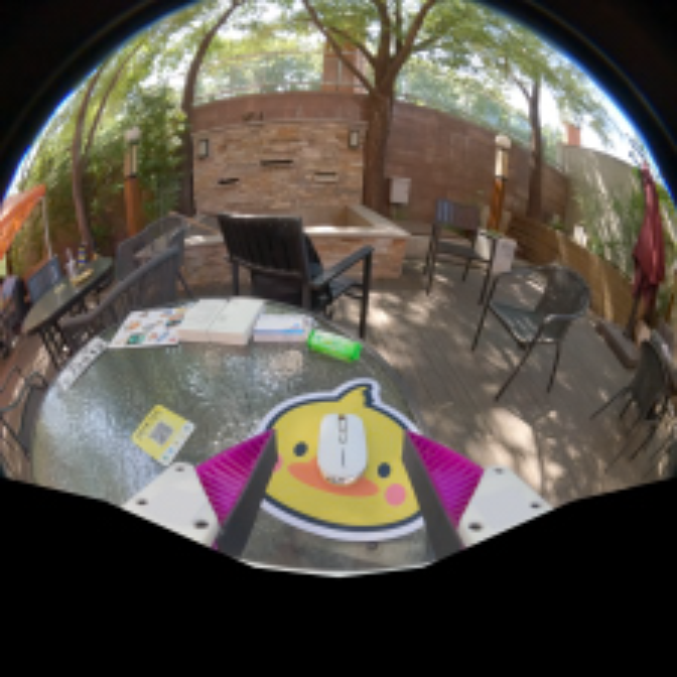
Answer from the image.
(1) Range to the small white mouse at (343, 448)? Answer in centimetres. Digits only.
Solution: 28.1
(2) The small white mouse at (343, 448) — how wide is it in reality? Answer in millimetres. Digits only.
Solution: 51
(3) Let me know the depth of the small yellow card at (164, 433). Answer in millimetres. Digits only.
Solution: 292
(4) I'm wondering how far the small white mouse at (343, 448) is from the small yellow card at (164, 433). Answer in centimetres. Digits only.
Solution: 24.9
